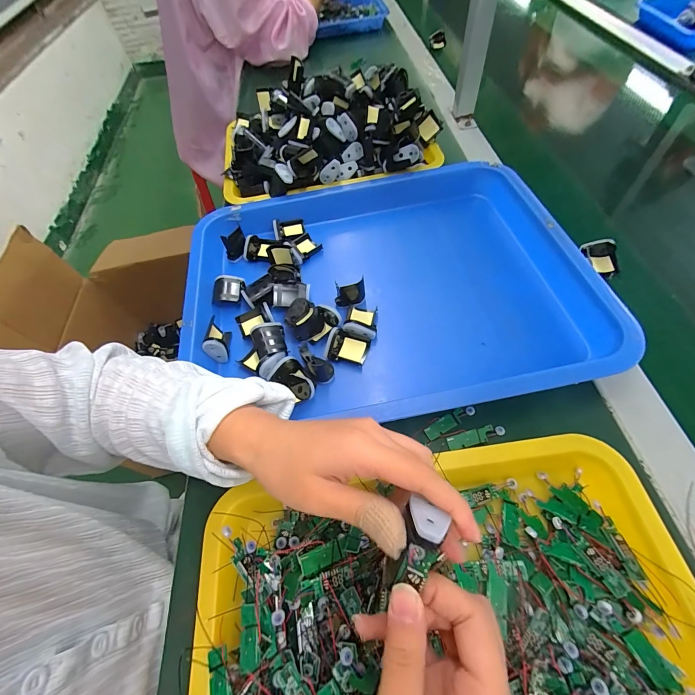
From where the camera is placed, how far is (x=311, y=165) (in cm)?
46.4

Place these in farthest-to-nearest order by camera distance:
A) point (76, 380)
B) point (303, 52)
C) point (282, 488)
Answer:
point (303, 52), point (76, 380), point (282, 488)

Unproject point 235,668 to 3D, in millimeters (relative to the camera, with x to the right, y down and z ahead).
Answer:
(-74, 212, 217)

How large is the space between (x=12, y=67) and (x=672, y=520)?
8.800ft

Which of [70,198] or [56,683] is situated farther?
[70,198]

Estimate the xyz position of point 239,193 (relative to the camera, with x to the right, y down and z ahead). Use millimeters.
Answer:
(-162, -231, 493)

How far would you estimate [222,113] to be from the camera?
0.93 m

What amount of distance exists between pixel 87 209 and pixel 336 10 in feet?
5.66

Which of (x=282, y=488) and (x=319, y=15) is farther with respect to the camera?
(x=319, y=15)

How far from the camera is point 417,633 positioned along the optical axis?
14.5cm

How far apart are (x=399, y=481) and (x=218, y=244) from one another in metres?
0.40

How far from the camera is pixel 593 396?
1.031ft

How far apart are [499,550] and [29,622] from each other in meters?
0.29

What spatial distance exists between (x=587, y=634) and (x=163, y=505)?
39.0cm

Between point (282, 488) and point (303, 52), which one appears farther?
point (303, 52)

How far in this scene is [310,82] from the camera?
0.49 meters

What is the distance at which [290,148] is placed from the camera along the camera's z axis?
0.45 meters

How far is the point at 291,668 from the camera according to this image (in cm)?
19.5

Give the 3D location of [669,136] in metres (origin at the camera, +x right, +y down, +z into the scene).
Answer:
(0.662, -0.435, 0.676)

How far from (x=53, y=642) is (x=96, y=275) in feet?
3.50

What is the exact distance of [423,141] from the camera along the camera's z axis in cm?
49.7

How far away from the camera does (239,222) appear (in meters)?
0.45

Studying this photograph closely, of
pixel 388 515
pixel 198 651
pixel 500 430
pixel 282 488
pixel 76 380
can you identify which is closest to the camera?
pixel 388 515
